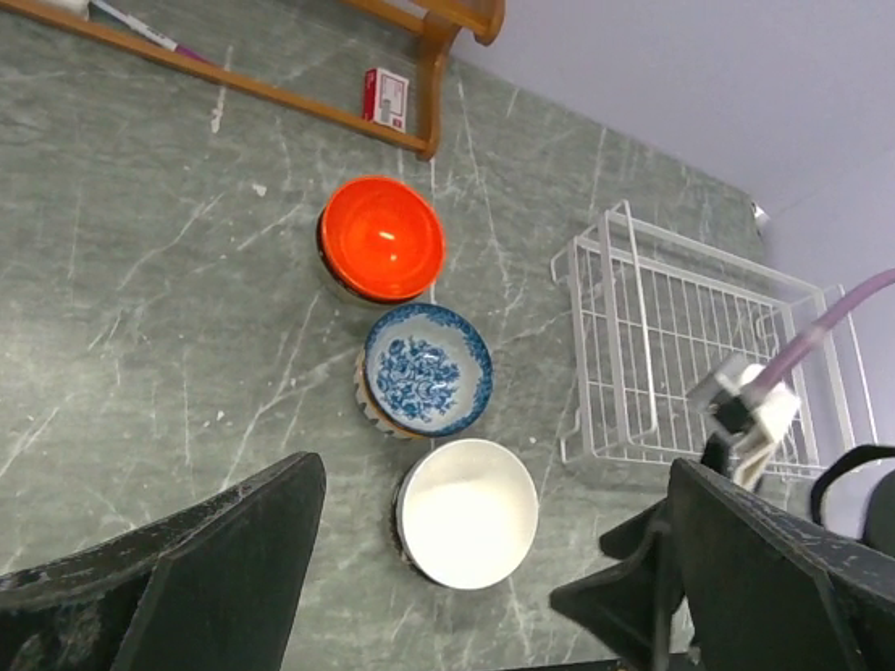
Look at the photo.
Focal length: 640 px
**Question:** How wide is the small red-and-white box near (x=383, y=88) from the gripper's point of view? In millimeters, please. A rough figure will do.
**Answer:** 45 mm

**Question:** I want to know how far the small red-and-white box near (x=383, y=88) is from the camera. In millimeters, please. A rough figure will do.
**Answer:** 674 mm

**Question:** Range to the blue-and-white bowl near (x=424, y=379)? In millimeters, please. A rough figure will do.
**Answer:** 591 mm

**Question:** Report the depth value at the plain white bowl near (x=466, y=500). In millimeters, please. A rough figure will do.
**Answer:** 554 mm

